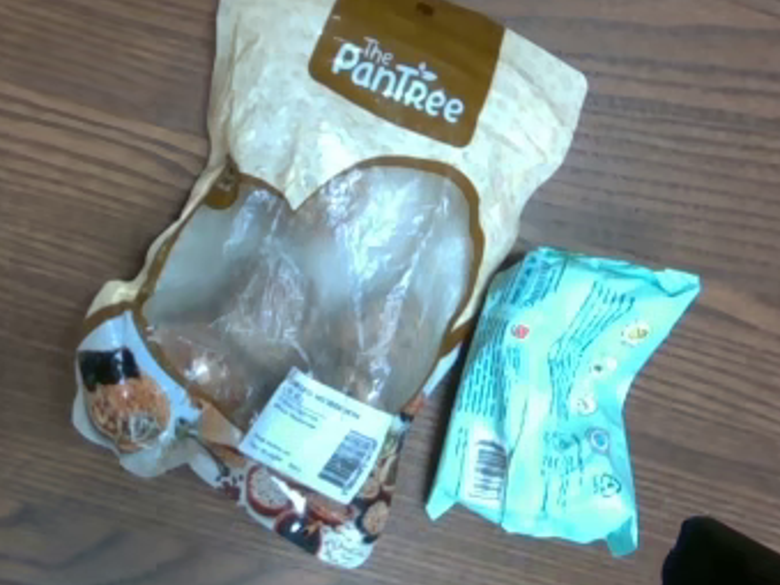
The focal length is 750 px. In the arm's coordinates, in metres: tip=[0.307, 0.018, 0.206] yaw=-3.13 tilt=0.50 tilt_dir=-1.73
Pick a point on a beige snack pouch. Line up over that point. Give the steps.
Beige snack pouch: pixel (265, 355)
Spot straight below the gripper: (256, 393)
Offset right in the image: about 0.003 m
Offset up in the image: about 0.014 m
Image right, in the arm's axes = (cos(yaw), sin(yaw)) = (cos(-3.13), sin(-3.13)) = (-1.000, -0.012)
Image up, in the arm's axes = (-sin(yaw), cos(yaw)) = (0.012, -1.000)
Move = offset right * image right + offset up * image up = 0.003 * (-1.000, -0.012) + 0.014 * (0.012, -1.000) = (-0.003, -0.014) m
Target = tip + move = (0.307, 0.018) + (-0.003, -0.014) = (0.304, 0.004) m
Distance to move = sqrt((-0.003)^2 + (-0.014)^2) = 0.014 m
Lined up to begin with (within 0.02 m)? 0.014 < 0.02, so yes
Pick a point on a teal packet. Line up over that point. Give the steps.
Teal packet: pixel (583, 314)
Spot straight below the gripper: (256, 393)
Offset right in the image: about 0.124 m
Offset up in the image: about 0.030 m
Image right, in the arm's axes = (cos(yaw), sin(yaw)) = (cos(-3.13), sin(-3.13)) = (-1.000, -0.012)
Image up, in the arm's axes = (-sin(yaw), cos(yaw)) = (0.012, -1.000)
Move = offset right * image right + offset up * image up = 0.124 * (-1.000, -0.012) + 0.030 * (0.012, -1.000) = (-0.124, -0.031) m
Target = tip + move = (0.307, 0.018) + (-0.124, -0.031) = (0.183, -0.013) m
Distance to move = sqrt((-0.124)^2 + (-0.031)^2) = 0.128 m
Lined up to begin with (within 0.02 m)? 0.128 >= 0.02, so no
